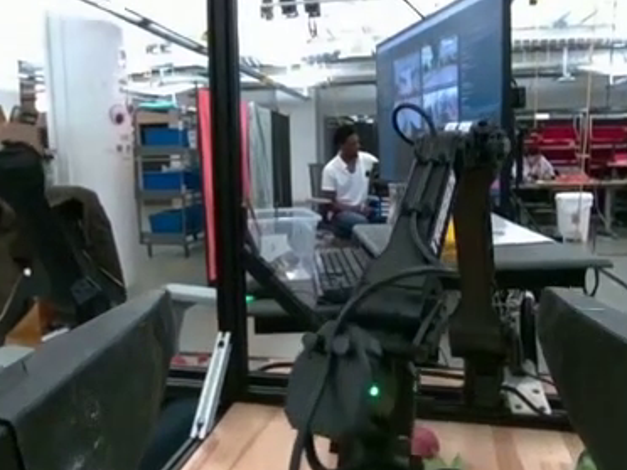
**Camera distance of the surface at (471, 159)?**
58.1 cm

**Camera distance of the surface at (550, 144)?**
559.4 cm

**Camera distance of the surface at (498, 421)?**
75.9 cm

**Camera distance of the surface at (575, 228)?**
569.3 cm

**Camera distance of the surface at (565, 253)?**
120.9 cm

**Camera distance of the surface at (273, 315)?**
113.9 cm

